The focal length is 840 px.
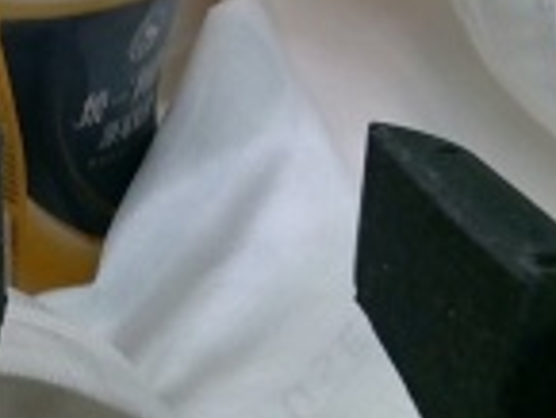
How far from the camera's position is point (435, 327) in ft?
0.298

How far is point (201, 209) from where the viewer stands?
20.0cm

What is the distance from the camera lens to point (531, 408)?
0.081 m

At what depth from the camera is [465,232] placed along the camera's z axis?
0.084 meters

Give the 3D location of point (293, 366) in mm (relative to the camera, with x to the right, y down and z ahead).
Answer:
(3, 39, 217)

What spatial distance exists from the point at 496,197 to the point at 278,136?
0.439ft

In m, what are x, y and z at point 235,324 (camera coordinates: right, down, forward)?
(-0.011, 0.028, 0.208)

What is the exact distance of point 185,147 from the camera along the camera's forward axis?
207 millimetres

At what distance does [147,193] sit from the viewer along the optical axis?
199 millimetres

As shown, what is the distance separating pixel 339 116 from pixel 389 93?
0.072ft

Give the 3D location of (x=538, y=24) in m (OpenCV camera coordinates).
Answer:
(0.065, -0.048, 0.228)

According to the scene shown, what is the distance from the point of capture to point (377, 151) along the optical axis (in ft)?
0.332

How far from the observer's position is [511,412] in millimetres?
81

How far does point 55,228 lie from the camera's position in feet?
0.686
